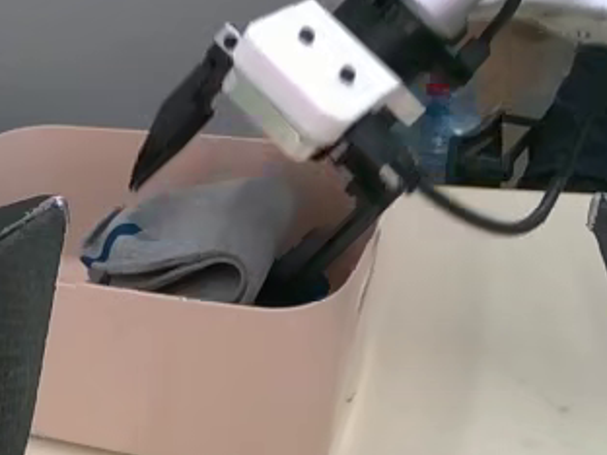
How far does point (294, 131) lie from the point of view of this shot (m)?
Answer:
0.271 m
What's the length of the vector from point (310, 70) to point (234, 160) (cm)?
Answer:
18.1 cm
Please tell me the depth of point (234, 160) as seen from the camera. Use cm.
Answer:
44.1 cm
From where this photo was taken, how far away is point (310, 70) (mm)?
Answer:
265 mm
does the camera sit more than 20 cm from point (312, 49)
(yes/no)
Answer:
yes
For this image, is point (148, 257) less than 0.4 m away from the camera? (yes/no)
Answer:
yes
